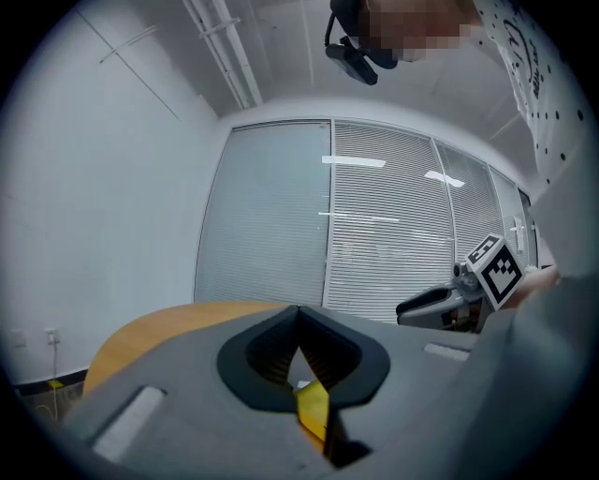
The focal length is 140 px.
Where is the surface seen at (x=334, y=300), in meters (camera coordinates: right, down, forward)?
(0.244, 0.438, 0.936)

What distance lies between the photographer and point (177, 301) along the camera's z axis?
942 millimetres

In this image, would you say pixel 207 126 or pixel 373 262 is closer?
pixel 373 262

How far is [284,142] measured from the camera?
1216mm

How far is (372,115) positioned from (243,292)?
2.178 metres

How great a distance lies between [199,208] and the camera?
1199 mm

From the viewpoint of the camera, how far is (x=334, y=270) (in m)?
0.971

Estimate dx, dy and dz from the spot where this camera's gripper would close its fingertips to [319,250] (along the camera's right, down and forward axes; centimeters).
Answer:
(13.4, 3.6, 89.7)

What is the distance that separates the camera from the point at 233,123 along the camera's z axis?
53.66 inches

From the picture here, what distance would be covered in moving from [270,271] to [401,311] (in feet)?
3.009

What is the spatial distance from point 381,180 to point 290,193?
0.772 m

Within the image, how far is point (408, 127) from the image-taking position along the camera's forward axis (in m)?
1.111

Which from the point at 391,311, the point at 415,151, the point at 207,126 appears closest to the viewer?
the point at 391,311

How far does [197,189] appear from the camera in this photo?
47.51 inches

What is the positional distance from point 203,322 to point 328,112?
6.661 feet

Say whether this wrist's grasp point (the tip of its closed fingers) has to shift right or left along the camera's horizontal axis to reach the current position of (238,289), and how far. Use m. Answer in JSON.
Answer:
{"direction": "left", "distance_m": 0.494}

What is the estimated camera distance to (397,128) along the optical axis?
111.0 centimetres

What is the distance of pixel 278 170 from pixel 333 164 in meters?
0.479

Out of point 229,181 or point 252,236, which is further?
point 229,181

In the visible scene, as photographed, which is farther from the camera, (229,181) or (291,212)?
(229,181)

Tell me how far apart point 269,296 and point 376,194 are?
1.154 metres

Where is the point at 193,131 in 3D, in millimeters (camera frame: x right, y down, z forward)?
(-1129, -1131, 1071)

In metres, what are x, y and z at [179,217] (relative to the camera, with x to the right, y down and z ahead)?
(-1.081, -0.183, 1.037)

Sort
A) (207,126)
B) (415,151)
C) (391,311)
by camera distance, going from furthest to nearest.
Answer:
1. (207,126)
2. (415,151)
3. (391,311)

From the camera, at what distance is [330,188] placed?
1071mm

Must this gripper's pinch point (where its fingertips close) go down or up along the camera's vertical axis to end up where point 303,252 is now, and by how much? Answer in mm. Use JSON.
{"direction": "down", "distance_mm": 50}

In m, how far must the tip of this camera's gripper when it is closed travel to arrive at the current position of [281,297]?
0.960
